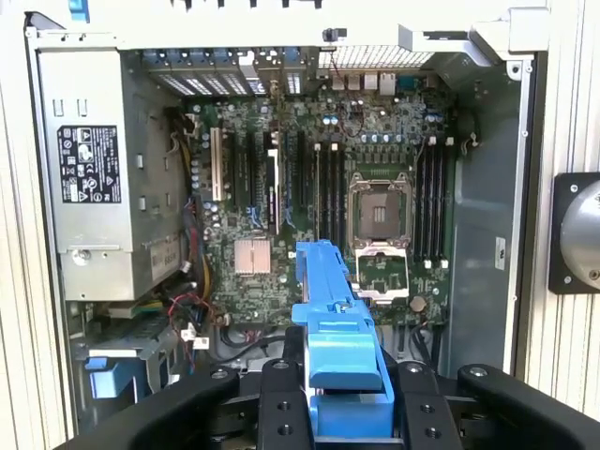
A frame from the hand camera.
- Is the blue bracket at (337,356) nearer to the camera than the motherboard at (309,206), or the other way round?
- the blue bracket
